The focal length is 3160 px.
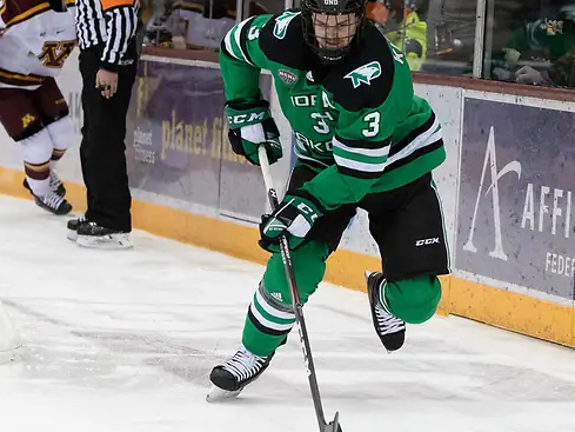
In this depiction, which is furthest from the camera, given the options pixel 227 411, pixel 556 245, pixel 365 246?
pixel 365 246

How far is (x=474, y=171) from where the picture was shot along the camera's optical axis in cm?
1123

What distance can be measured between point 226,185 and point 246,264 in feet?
2.08

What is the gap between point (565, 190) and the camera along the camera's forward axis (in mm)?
10352

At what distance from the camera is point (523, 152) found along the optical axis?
35.2ft

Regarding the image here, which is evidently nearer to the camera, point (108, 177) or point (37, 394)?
point (37, 394)

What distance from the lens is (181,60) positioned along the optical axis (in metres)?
14.6

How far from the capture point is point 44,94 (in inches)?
618

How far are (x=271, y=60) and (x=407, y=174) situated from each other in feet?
2.07

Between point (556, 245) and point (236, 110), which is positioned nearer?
point (236, 110)

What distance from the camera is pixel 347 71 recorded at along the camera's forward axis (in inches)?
301

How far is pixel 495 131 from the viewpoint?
36.2 ft

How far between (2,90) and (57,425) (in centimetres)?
801

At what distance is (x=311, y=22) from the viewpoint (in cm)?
763

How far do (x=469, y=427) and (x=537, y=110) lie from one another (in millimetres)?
2715

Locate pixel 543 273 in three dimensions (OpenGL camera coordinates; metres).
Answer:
(0.85, -0.19, -10.53)

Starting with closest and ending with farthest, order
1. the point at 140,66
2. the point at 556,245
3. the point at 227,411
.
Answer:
the point at 227,411 < the point at 556,245 < the point at 140,66

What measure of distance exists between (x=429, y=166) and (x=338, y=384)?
0.86m

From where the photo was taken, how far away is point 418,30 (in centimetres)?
1237

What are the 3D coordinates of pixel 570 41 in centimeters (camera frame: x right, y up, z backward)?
(97, 60, -1083)

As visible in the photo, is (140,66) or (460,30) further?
(140,66)

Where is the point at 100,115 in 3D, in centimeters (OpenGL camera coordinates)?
(-82, 44, -1384)

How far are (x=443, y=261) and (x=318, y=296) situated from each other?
358 centimetres
